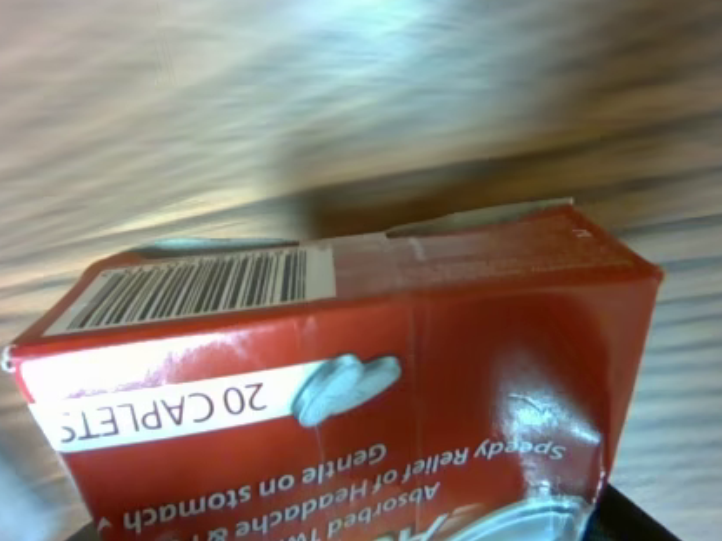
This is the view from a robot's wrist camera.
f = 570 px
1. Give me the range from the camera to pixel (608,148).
about 96 millimeters
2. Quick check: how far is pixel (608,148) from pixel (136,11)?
about 88 millimeters
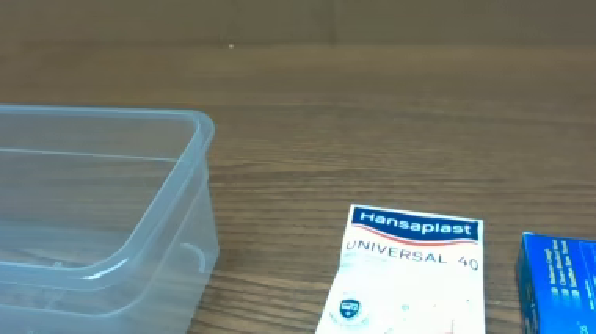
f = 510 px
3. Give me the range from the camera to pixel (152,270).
about 235 millimeters
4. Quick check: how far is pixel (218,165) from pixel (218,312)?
about 154 millimeters
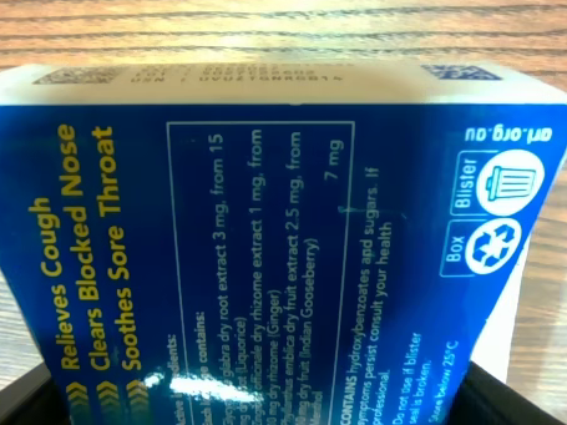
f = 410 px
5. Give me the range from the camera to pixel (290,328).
about 62 millimeters
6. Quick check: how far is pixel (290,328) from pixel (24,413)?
about 42 millimeters
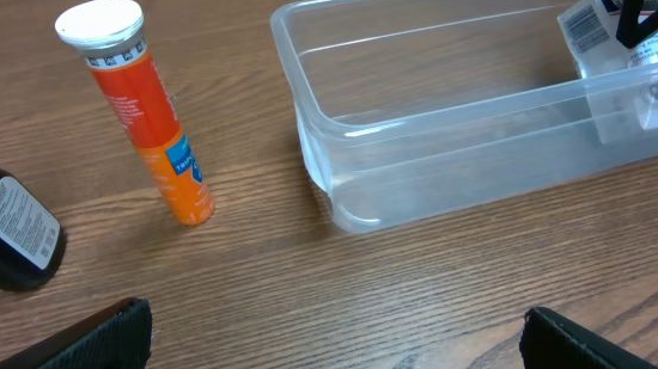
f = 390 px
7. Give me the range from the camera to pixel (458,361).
about 200 millimeters
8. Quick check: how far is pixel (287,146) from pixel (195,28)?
about 227 millimeters
